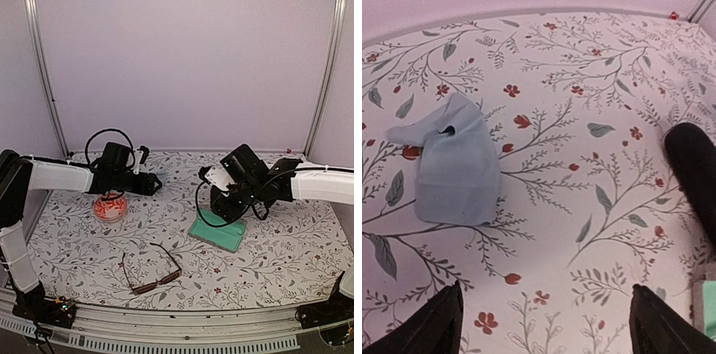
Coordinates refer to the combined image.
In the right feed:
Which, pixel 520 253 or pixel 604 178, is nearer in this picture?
pixel 520 253

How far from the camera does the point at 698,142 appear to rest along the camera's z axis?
237 millimetres

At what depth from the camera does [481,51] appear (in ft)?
0.86

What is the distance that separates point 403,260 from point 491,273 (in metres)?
0.07

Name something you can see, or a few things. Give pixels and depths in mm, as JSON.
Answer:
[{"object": "black oval case", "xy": [706, 184], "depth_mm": 218}, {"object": "blue cloth", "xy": [455, 166], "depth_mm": 197}]

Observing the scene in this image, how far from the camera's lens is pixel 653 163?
251 millimetres

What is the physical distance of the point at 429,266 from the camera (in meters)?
0.17

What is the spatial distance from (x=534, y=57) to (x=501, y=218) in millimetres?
192

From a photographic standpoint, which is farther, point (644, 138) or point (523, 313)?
point (644, 138)

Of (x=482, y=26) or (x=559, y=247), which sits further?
(x=482, y=26)

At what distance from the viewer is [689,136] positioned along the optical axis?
0.24 metres

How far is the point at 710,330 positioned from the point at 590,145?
9.19 inches

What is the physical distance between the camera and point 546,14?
32.1cm

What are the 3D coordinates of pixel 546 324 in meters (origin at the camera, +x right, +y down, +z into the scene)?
(0.005, 0.111, 0.167)

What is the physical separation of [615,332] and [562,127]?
0.19 m

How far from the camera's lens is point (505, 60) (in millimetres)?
262

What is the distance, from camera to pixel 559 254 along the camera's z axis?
192mm

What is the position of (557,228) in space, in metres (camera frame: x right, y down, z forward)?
(0.015, 0.041, 0.200)
